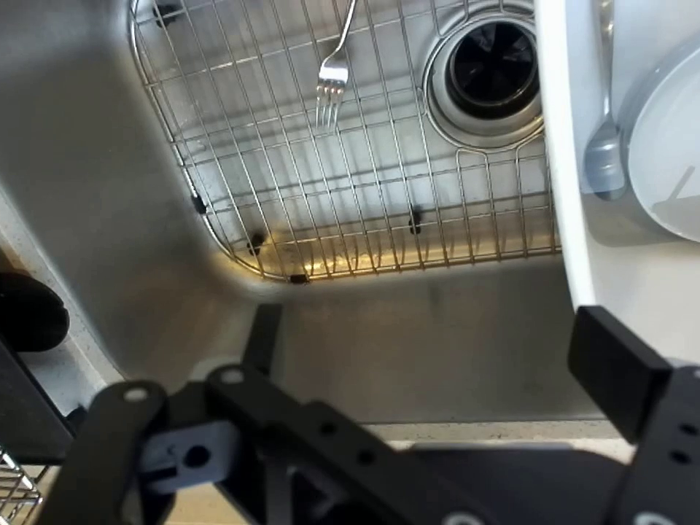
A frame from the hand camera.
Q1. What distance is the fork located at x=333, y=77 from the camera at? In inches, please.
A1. 19.7 in.

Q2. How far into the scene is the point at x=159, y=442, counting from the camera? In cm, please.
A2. 10.1 cm.

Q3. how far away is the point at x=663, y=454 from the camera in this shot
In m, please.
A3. 0.088 m.

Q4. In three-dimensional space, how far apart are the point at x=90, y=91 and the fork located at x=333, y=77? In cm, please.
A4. 22.1 cm.

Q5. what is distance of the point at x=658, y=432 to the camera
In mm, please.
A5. 93 mm.

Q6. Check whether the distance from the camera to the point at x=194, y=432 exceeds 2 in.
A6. Yes.

